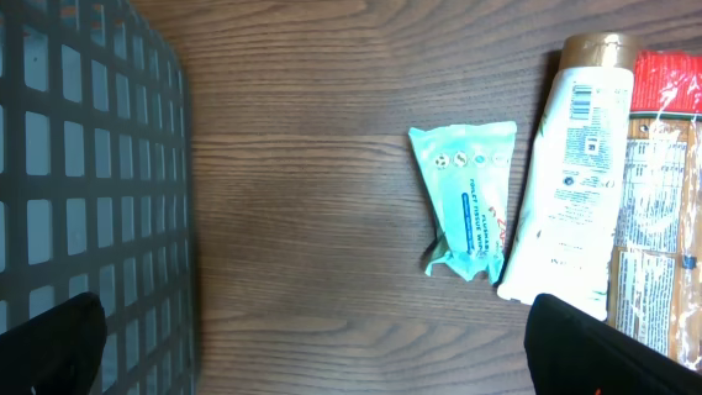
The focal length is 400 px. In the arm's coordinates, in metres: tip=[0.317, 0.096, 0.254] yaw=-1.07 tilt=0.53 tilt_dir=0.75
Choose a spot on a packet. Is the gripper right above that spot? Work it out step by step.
Packet: at (654, 285)
Where the gripper would land: (351, 230)
Gap right in the picture ≈ 0.220 m
Gap up in the picture ≈ -0.034 m
Picture right, in the arm's axes = (cos(yaw), sin(yaw)) = (cos(-1.07), sin(-1.07)) = (0.480, -0.877)
Picture up, in the arm's axes = (-sin(yaw), cos(yaw)) = (0.877, 0.480)
Move = gap right × picture right + gap up × picture up = 0.220 × (0.480, -0.877) + (-0.034) × (0.877, 0.480) = (0.076, -0.209) m
Target = tip + move = (0.317, 0.096) + (0.076, -0.209) = (0.393, -0.113) m
Length of the move = √(0.076² + (-0.209)²) = 0.222 m
Lined up (within 0.02 m)? 0.222 ≥ 0.02, so no
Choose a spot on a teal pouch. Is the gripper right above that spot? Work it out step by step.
Teal pouch: at (462, 152)
Where the gripper would land: (351, 230)
Gap right in the picture ≈ 0.088 m
Gap up in the picture ≈ 0.065 m
Picture right, in the arm's axes = (cos(yaw), sin(yaw)) = (cos(-1.07), sin(-1.07)) = (0.480, -0.877)
Picture up, in the arm's axes = (-sin(yaw), cos(yaw)) = (0.877, 0.480)
Move = gap right × picture right + gap up × picture up = 0.088 × (0.480, -0.877) + 0.065 × (0.877, 0.480) = (0.099, -0.046) m
Target = tip + move = (0.317, 0.096) + (0.099, -0.046) = (0.416, 0.050) m
Length of the move = √(0.099² + (-0.046)²) = 0.109 m
Lined up (within 0.02 m)? 0.109 ≥ 0.02, so no
